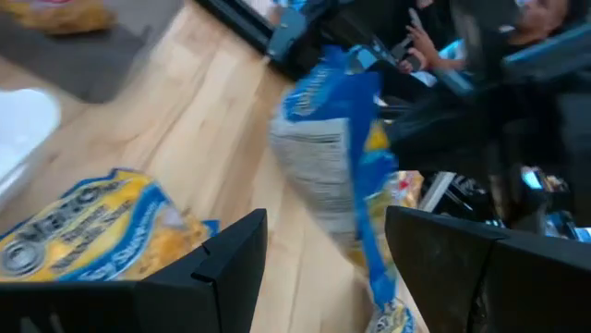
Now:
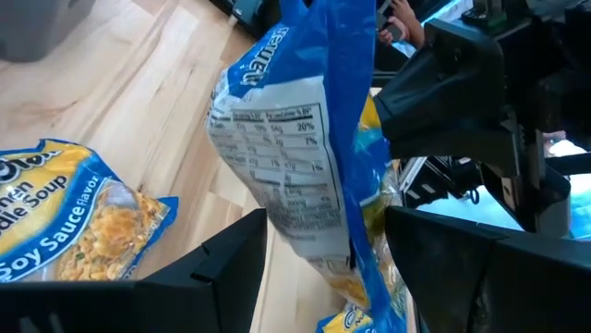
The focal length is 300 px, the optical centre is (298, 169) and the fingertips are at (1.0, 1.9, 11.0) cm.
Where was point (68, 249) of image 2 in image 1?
[134, 263]
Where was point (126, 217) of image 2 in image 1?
[177, 237]
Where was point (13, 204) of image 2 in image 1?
[95, 223]
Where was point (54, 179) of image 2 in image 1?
[124, 203]
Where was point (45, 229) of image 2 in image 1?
[117, 245]
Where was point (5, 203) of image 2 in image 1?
[90, 222]
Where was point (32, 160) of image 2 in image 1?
[108, 187]
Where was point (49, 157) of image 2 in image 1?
[119, 185]
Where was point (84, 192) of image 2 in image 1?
[145, 215]
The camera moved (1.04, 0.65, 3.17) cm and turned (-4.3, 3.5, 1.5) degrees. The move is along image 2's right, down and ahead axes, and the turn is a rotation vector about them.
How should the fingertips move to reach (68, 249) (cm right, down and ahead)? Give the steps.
Same point in image 1: (134, 263)
Lens distortion: small
With the camera's turn undone = (134, 263) rotated by (4.3, -3.5, -1.5) degrees = (116, 246)
Parallax in x = 116 - 68 = 48 px
Pixels from centre = 116 - 298 = -182 px
Depth = (focal length * move right - pixels from centre * move ahead) / parallax = (300 * 1.04 - (-182) * 3.17) / 48 = (312 - (-576.94)) / 48 = 888.94 / 48 = 18.5 cm
Right of the camera ≈ -14.4 cm
Down from the camera ≈ 5.0 cm
Offset = (right, down, depth) - fingertips = (-14.4, 5.0, 18.5) - (1.0, 1.9, 11.0) = (-15.4, 3.1, 7.5) cm
Is that point where the fingertips would close? no
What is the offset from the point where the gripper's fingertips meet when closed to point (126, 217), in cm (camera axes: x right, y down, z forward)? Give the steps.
Same point in image 1: (177, 237)
Lens distortion: small
With the camera's turn undone = (177, 237) rotated by (4.3, -3.5, -1.5) degrees = (159, 219)
Parallax in x = 159 - 126 = 33 px
Pixels from centre = 159 - 298 = -139 px
Depth = (focal length * move right - pixels from centre * move ahead) / parallax = (300 * 1.04 - (-139) * 3.17) / 33 = (312 - (-440.63)) / 33 = 752.63 / 33 = 22.8 cm
Right of the camera = (x - centre x) * depth / focal length = (126 - 298) * 22.8 / 300 = -13.1 cm
Down from the camera = (y - centre y) * depth / focal length = (217 - 169) * 22.8 / 300 = 3.6 cm
Offset = (right, down, depth) - fingertips = (-13.1, 3.6, 22.8) - (1.0, 1.9, 11.0) = (-14.1, 1.7, 11.8) cm
Is that point where the fingertips would close? no
